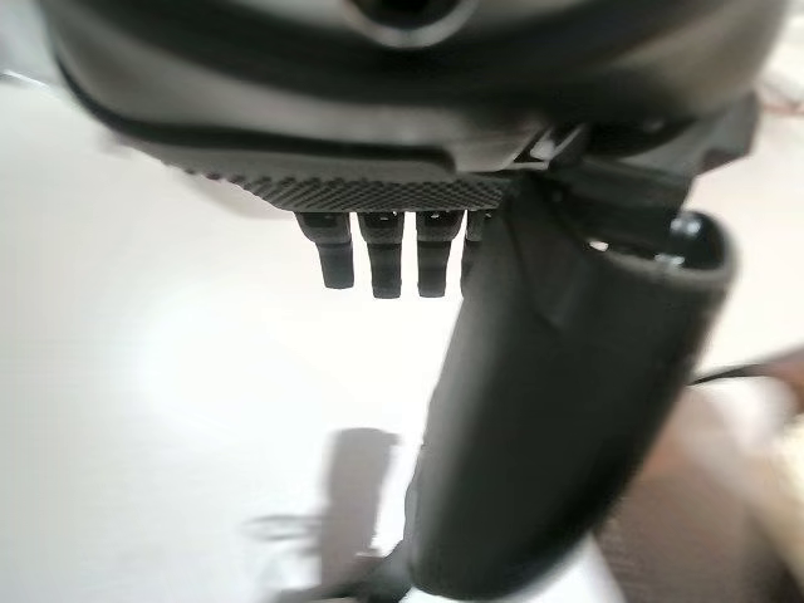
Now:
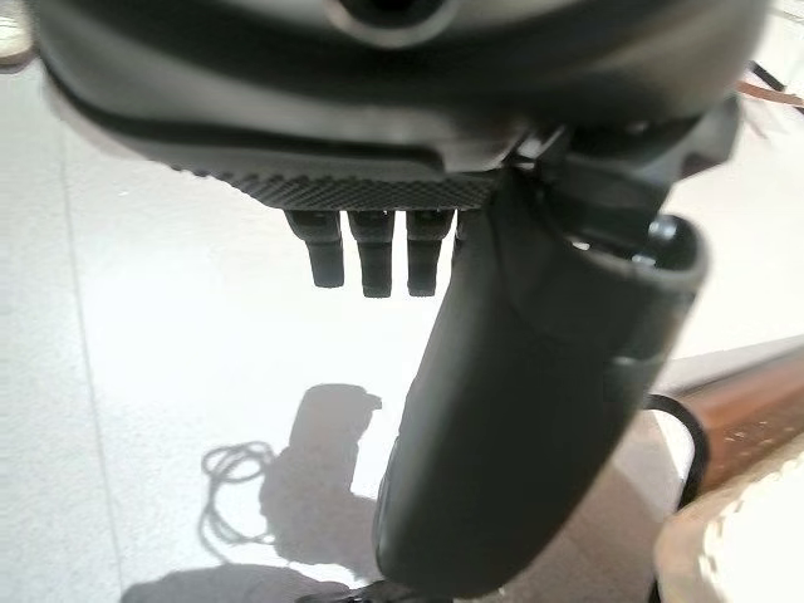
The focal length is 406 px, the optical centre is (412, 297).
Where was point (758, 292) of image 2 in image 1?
out of view
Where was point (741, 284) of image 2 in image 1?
out of view
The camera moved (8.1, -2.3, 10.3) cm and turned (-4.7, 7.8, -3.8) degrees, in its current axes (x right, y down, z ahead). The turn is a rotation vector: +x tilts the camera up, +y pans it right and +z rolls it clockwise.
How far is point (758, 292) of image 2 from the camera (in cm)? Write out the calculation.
Match in image 1: out of view, so can't triangulate
Depth by eye: about 88.8 cm
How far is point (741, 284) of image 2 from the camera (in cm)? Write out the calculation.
Match in image 1: out of view, so can't triangulate
Depth by eye: about 88.7 cm
